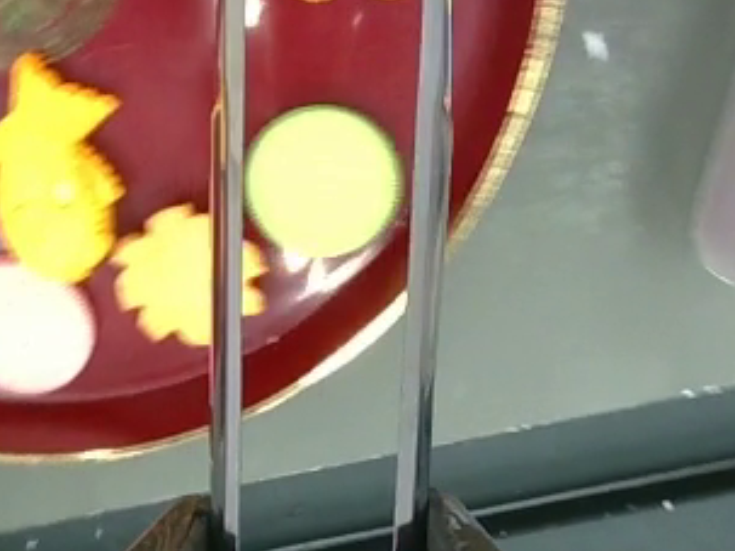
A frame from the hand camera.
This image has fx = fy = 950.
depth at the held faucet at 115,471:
Not in frame
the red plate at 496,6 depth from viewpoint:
10.8in
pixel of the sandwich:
No sandwich in this image
